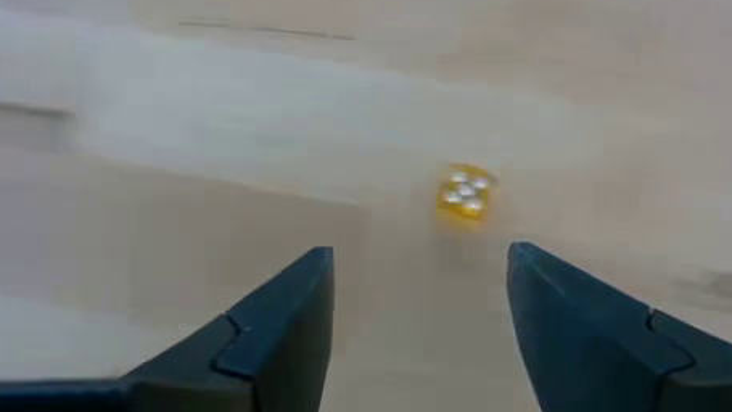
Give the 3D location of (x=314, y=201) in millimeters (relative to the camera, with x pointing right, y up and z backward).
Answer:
(-15, 1, -158)

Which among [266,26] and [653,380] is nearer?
[653,380]

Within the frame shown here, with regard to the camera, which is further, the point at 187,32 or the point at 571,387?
the point at 187,32

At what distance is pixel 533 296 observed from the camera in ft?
0.302

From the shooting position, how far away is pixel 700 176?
15.4 centimetres

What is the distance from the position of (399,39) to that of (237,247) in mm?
82

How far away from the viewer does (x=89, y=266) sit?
15.8 cm

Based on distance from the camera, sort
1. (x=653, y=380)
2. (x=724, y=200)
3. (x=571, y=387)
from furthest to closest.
(x=724, y=200) → (x=571, y=387) → (x=653, y=380)

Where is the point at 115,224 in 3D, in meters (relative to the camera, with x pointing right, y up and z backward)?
(-0.075, -0.005, -0.159)

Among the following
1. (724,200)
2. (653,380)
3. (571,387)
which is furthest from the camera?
(724,200)

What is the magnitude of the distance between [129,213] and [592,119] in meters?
0.145

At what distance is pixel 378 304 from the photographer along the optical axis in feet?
0.501

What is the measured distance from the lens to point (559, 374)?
8.4cm

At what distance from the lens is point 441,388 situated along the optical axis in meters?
0.148

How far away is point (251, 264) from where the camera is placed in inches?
6.14

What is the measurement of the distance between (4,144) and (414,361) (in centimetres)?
14.3

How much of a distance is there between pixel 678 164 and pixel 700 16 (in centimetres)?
5.1

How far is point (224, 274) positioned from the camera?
15.6 centimetres

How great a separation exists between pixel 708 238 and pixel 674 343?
0.350ft

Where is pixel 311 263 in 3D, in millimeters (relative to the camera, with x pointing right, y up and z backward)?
(-10, -10, -96)

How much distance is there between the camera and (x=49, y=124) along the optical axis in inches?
6.51

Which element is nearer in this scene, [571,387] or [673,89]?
[571,387]

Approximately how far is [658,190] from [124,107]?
0.547ft
